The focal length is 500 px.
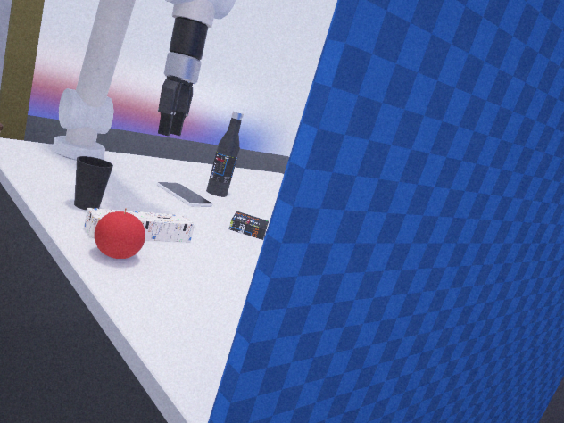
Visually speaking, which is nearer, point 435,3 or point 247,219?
point 435,3

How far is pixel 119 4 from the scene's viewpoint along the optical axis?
3.852 feet

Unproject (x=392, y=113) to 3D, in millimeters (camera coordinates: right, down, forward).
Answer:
(93, -82, 430)

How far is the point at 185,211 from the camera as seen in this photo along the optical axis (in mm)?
1159

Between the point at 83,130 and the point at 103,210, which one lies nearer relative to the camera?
the point at 103,210

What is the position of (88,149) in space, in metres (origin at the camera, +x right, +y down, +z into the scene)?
(-0.508, -0.163, 1.302)

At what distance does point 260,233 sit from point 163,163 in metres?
0.56

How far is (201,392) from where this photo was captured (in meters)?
0.56

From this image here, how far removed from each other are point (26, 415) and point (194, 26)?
114.4cm

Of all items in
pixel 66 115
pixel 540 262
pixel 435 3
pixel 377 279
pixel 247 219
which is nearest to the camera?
pixel 435 3

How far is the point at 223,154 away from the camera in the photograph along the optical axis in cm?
134.5

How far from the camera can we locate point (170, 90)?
3.013ft

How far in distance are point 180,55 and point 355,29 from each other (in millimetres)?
631

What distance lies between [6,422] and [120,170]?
74.9cm

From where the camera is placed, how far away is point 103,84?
49.89 inches

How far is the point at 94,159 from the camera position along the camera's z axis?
1.01m

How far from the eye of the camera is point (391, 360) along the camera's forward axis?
2.015 feet
